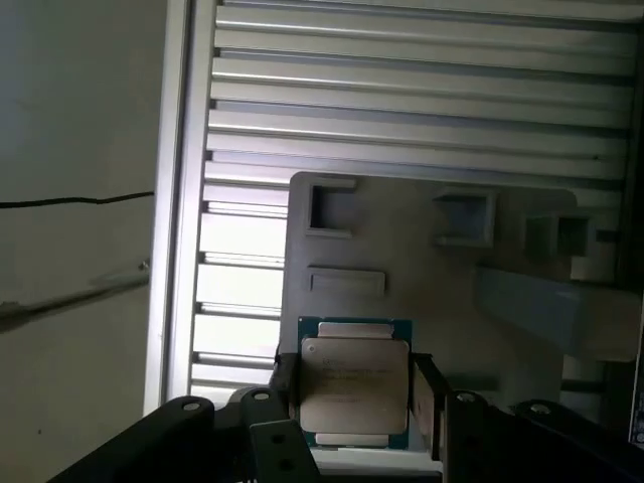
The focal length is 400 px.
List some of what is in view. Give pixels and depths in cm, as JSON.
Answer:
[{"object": "cpu", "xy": [354, 388], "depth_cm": 15.5}, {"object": "grey tray", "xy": [403, 242], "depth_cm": 29.9}]

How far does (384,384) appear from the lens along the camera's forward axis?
155 millimetres

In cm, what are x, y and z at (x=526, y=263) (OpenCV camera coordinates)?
(15.4, 1.3, 29.9)

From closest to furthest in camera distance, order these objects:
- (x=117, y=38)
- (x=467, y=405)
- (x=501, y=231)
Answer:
(x=467, y=405)
(x=501, y=231)
(x=117, y=38)

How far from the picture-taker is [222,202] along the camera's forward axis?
308 mm

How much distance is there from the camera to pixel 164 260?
30.7 cm

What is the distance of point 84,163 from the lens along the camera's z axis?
1.140 metres

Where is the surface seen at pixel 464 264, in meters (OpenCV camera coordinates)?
(0.107, 0.013, 0.300)

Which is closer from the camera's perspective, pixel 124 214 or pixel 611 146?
pixel 611 146

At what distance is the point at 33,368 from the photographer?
1.155 m

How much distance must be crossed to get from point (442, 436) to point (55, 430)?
1.433 meters

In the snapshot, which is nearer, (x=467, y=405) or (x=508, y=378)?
(x=467, y=405)

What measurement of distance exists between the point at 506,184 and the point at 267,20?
8.77 inches

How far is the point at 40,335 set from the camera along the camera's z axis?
114.8cm

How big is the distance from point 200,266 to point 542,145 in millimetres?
280

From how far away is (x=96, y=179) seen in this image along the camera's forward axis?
114.1cm

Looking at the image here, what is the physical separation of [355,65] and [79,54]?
1178 millimetres

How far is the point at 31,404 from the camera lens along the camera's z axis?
3.820ft
